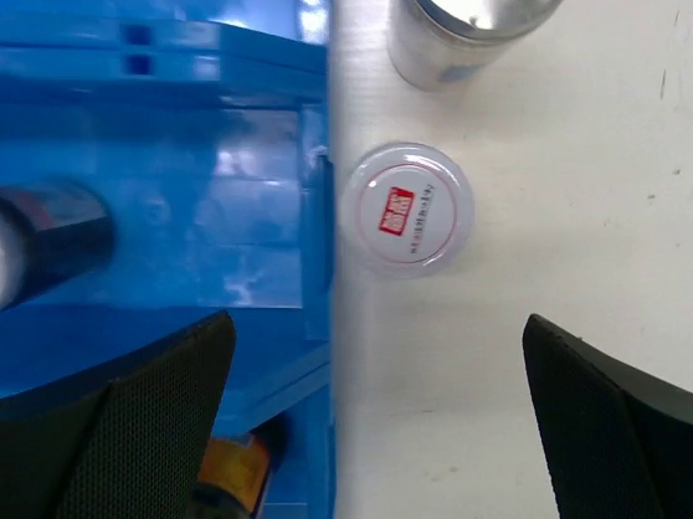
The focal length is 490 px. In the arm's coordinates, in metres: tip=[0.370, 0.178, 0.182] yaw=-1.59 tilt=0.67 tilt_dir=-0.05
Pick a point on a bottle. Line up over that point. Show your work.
Bottle: at (56, 225)
Spot straight below the gripper: (379, 273)
Offset right in the image ≈ -0.167 m
Offset up in the image ≈ 0.016 m
Image right, in the arm's axes = (cos(yaw), sin(yaw)) = (cos(-1.59), sin(-1.59)) = (-0.019, -1.000)
Image up, in the arm's axes = (-sin(yaw), cos(yaw)) = (1.000, -0.019)
Move = offset right * image right + offset up * image up = -0.167 * (-0.019, -1.000) + 0.016 * (1.000, -0.019) = (0.019, 0.167) m
Goal = tip + move = (0.370, 0.178) + (0.019, 0.167) = (0.389, 0.345) m
Distance to move = sqrt(0.019^2 + 0.167^2) = 0.168 m
Already lined up (within 0.02 m)? 0.168 >= 0.02, so no
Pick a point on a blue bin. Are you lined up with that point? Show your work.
Blue bin: at (164, 86)
Spot straight below the gripper: (379, 273)
Offset right in the image ≈ -0.089 m
Offset up in the image ≈ 0.078 m
Image right, in the arm's axes = (cos(yaw), sin(yaw)) = (cos(-1.59), sin(-1.59)) = (-0.019, -1.000)
Image up, in the arm's axes = (-sin(yaw), cos(yaw)) = (1.000, -0.019)
Move = offset right * image right + offset up * image up = -0.089 * (-0.019, -1.000) + 0.078 * (1.000, -0.019) = (0.080, 0.088) m
Goal = tip + move = (0.370, 0.178) + (0.080, 0.088) = (0.450, 0.266) m
Distance to move = sqrt(0.080^2 + 0.088^2) = 0.119 m
Lined up (within 0.02 m)? 0.119 >= 0.02, so no
